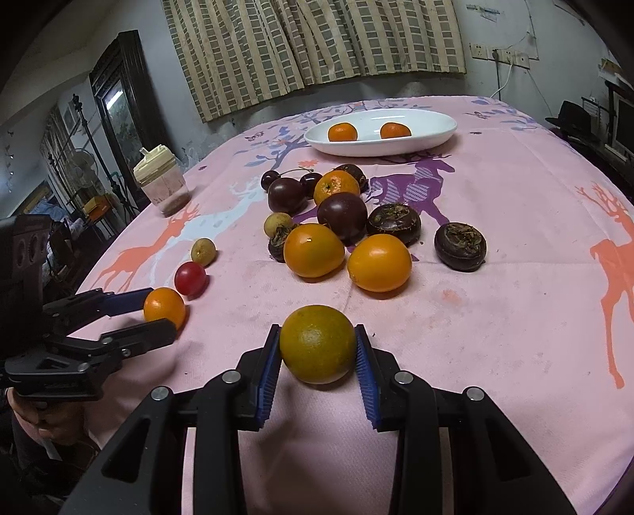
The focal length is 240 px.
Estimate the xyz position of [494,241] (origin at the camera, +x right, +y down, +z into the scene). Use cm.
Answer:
(13.2, -2.1, 14.8)

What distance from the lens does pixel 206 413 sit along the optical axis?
5.7 centimetres

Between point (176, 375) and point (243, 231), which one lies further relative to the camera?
point (243, 231)

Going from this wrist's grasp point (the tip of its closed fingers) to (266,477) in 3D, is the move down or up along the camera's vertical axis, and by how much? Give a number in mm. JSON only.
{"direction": "down", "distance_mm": 60}

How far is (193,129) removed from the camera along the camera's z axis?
125.0cm

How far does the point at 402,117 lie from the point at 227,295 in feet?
1.451

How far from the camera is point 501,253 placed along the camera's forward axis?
0.138 m

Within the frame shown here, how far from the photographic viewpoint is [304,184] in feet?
0.820

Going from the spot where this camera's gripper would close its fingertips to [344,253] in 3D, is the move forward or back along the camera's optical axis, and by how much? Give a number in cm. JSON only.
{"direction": "forward", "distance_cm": 3.7}

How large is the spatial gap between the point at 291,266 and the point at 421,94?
118.7cm

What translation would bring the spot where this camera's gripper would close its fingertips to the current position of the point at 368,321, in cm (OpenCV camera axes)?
(2.7, -0.7, 0.5)

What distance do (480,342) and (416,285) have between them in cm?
5.4

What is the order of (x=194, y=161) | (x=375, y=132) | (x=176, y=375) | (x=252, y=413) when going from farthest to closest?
(x=194, y=161) > (x=375, y=132) > (x=176, y=375) > (x=252, y=413)

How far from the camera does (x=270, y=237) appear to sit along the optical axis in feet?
0.698

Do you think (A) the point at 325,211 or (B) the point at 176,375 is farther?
(A) the point at 325,211

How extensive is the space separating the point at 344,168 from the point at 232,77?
1234mm

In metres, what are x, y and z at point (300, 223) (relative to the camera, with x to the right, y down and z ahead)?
(-0.017, -0.044, 0.228)

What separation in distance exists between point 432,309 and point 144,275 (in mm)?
306

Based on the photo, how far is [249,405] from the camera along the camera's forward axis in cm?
6.7

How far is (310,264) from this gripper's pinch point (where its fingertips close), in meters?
0.048

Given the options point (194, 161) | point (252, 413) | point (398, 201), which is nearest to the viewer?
point (252, 413)

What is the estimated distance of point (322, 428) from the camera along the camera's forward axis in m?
0.095

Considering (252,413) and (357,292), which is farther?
(357,292)

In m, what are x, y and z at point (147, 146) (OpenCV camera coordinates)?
(-1.118, -0.805, 1.157)

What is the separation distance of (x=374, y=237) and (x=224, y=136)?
149.7 cm

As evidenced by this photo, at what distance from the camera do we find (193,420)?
61 mm

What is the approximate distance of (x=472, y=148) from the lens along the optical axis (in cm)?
26.1
